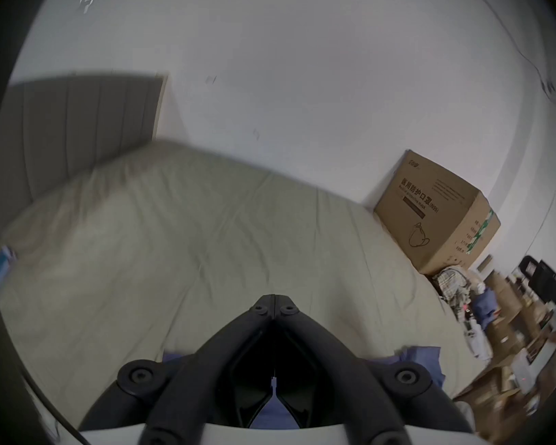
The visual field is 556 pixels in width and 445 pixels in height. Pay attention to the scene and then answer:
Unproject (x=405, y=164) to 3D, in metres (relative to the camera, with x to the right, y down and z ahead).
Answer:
(0.835, -0.366, 1.045)

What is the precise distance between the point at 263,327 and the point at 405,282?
79.7 cm

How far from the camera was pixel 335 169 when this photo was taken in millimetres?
1109

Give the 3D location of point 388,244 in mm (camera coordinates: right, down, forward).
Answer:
(561, 117, 877)

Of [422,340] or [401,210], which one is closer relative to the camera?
[422,340]

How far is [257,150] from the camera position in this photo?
1.03 meters

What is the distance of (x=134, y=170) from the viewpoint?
1.838 feet

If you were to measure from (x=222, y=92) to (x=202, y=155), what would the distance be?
360mm

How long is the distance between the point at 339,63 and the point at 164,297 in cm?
120.3

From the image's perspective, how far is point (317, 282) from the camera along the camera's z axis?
0.49 metres

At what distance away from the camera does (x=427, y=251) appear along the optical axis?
2.506 feet

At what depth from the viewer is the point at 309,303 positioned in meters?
0.42

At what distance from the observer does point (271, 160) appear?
1.07 metres

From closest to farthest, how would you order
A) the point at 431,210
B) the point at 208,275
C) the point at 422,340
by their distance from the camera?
the point at 208,275 < the point at 422,340 < the point at 431,210

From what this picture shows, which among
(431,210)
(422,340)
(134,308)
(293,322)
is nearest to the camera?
(293,322)

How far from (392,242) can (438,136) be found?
0.87 m

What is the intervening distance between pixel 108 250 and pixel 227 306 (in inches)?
10.92

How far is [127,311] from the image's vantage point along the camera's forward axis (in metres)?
0.24

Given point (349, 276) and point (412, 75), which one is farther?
point (412, 75)

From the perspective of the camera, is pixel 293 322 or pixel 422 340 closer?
pixel 293 322

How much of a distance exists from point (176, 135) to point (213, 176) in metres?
0.49

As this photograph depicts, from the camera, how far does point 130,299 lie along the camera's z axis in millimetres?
256

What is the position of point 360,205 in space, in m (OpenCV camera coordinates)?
(0.560, -0.112, 1.229)
